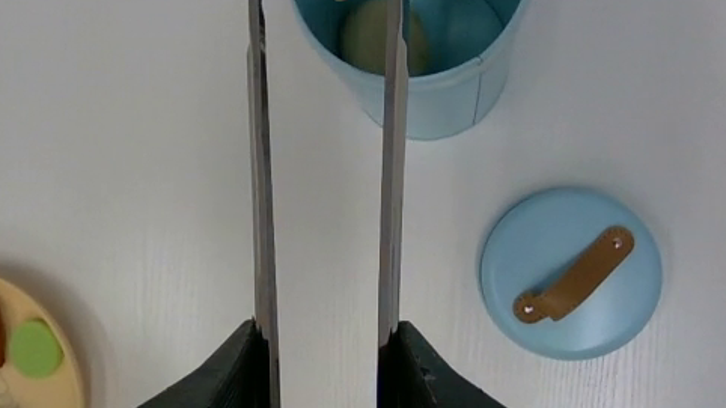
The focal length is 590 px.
(1) Give your best guess for how wide the round blue lid is. Give it in cm. Round it. Just the number.
Solution: 11
(2) Please report the distance between the lens and the round blue lid. Give it in cm. Round it. Just the number.
Solution: 35
